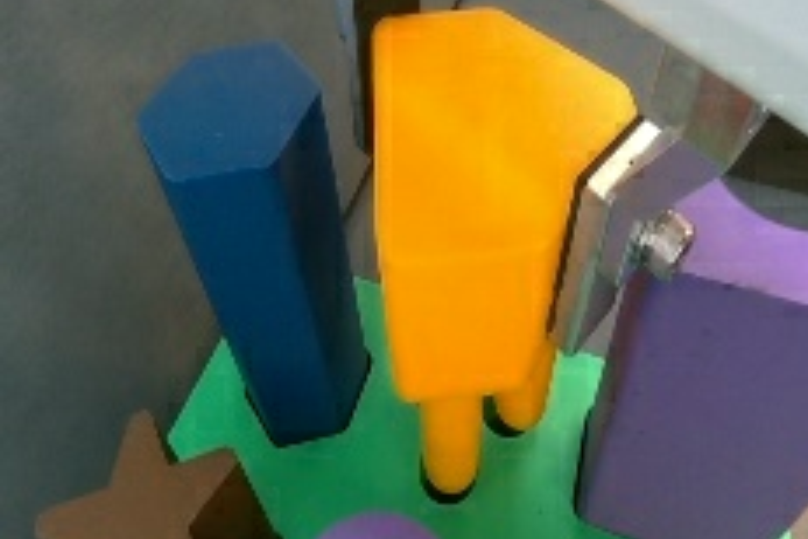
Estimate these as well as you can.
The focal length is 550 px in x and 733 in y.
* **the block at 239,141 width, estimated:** 4 cm
